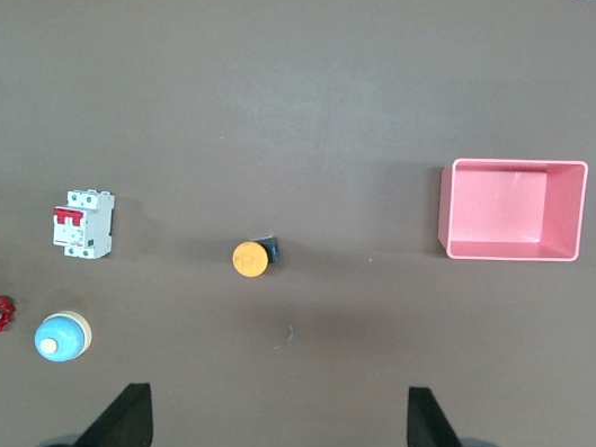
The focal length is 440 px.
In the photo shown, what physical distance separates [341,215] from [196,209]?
0.183m

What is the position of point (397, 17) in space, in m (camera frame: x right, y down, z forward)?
(0.117, -0.242, 0.515)

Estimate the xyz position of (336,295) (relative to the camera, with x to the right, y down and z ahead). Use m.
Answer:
(0.050, 0.093, 0.559)

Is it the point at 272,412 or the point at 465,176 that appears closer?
the point at 465,176

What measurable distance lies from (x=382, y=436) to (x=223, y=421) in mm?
218

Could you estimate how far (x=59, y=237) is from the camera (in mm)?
503

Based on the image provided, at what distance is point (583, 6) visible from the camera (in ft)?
1.644

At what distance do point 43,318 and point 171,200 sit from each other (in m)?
0.240

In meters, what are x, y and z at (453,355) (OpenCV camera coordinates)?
(0.204, 0.173, 0.559)

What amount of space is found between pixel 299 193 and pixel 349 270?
11.8 cm

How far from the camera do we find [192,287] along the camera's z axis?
0.568m

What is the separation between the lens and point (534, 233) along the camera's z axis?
1.747 feet

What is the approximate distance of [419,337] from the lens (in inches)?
22.00

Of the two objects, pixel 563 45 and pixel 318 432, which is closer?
pixel 563 45

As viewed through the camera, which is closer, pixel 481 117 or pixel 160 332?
pixel 481 117

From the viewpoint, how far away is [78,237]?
0.503 m

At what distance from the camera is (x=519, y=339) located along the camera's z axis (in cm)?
55.2

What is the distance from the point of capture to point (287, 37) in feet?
1.721

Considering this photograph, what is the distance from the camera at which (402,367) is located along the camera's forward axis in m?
0.565

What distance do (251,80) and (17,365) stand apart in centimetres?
49.5

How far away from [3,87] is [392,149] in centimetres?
48.4
